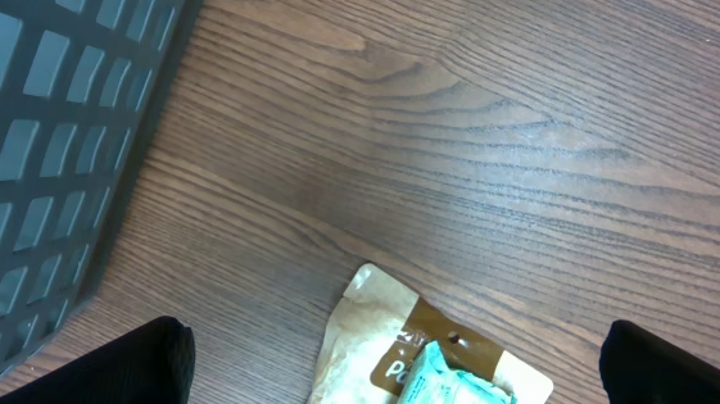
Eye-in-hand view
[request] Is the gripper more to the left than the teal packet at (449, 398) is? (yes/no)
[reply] yes
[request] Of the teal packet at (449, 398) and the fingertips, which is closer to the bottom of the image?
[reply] the teal packet at (449, 398)
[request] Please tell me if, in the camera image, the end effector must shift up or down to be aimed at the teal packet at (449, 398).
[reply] down
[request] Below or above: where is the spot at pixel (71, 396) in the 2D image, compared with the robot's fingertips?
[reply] below
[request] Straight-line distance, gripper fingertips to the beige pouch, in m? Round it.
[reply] about 0.18 m
